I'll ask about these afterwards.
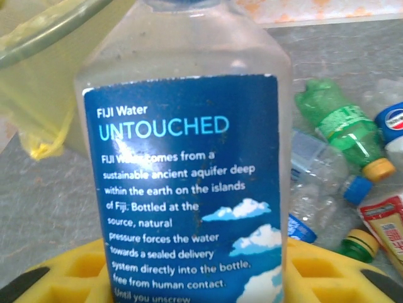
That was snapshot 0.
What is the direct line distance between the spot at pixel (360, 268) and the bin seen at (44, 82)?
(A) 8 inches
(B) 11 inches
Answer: (A) 8 inches
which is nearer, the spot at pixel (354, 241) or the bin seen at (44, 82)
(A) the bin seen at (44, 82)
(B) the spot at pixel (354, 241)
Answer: (A) the bin seen at (44, 82)
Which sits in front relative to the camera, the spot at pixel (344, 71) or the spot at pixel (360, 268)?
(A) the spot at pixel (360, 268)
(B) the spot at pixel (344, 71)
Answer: (A) the spot at pixel (360, 268)
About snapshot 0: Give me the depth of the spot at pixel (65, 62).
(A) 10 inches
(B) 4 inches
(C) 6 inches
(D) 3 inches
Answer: (C) 6 inches
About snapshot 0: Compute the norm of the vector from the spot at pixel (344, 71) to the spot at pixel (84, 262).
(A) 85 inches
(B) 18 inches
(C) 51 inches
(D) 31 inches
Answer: (B) 18 inches
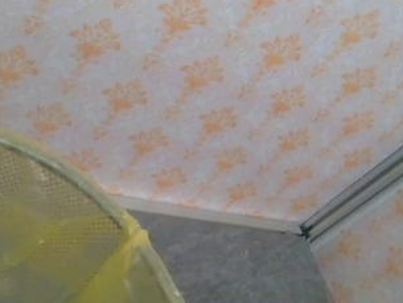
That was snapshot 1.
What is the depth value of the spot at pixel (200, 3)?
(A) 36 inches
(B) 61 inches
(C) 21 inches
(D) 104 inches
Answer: (C) 21 inches
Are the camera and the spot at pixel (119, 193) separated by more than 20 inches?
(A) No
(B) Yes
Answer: (B) Yes
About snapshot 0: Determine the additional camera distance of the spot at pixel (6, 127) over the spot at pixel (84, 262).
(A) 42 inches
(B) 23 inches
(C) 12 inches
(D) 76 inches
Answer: (B) 23 inches
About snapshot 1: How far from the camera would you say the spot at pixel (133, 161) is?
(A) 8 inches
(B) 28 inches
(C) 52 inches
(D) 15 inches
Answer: (B) 28 inches
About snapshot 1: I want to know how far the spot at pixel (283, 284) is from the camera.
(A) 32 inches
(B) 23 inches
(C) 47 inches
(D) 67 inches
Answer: (A) 32 inches
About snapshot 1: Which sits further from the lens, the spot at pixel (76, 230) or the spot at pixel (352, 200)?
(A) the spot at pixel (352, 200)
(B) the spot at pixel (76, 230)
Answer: (A) the spot at pixel (352, 200)
